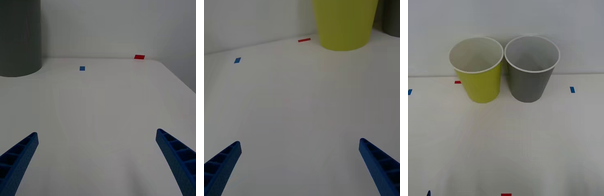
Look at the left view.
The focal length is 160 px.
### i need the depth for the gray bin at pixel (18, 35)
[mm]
~429 millimetres

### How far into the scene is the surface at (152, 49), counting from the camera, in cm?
~67.5 centimetres

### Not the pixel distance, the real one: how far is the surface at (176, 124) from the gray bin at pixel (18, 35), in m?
~0.460 metres

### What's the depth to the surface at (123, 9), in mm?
~573 millimetres

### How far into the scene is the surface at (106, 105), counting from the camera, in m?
~0.401 metres

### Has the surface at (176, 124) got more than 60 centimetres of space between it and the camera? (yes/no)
no

